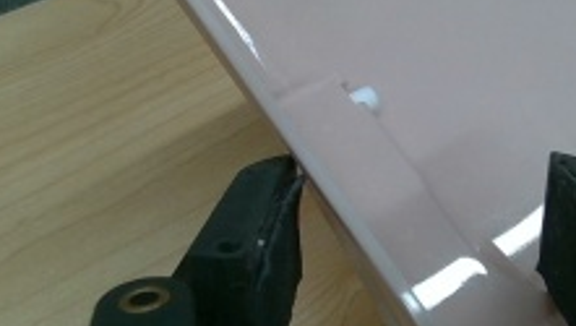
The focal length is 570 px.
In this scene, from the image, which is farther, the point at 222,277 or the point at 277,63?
the point at 277,63

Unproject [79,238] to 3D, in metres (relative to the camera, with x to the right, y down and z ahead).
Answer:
(-0.072, 0.027, 0.210)

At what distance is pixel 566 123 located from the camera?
143 mm

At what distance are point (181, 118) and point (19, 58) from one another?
0.070 metres

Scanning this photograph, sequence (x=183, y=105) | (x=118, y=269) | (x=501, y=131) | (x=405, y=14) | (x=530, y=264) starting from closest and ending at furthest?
(x=530, y=264) < (x=501, y=131) < (x=405, y=14) < (x=118, y=269) < (x=183, y=105)

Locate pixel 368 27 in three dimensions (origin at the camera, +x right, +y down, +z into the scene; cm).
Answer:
(2.4, -3.9, 16.2)

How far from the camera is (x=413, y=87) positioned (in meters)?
0.151

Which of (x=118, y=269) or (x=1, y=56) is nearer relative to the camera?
(x=118, y=269)

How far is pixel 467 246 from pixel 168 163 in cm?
13.5

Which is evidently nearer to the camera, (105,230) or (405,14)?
(405,14)

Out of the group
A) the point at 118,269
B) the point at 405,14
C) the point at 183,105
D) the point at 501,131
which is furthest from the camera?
the point at 183,105

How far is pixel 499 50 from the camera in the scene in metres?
0.157

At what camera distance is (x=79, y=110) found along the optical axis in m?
0.232

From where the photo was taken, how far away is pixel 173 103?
0.235 metres

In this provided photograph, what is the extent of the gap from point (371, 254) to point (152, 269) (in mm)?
135

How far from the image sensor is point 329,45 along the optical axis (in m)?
0.160

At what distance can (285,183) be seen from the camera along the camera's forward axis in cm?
9.4

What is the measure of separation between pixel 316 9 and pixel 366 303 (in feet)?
0.340

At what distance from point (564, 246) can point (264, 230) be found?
4.9cm

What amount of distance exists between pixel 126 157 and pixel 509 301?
159 mm

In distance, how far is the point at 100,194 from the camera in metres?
0.218

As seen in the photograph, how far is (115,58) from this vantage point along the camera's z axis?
0.243m

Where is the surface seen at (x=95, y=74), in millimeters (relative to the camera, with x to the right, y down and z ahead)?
(-76, -36, 240)
